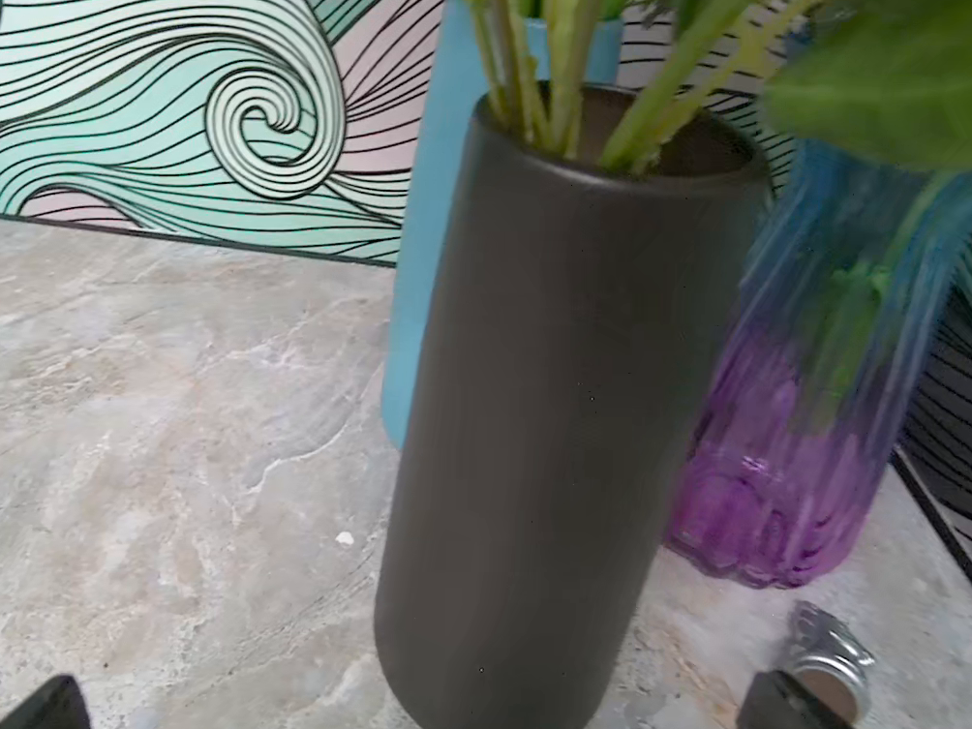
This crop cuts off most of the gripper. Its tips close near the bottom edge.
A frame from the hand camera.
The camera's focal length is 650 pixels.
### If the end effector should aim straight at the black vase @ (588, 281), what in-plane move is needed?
The move is 4.2 cm right and 3.2 cm up.

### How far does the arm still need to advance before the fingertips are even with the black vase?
7.8 cm or so.

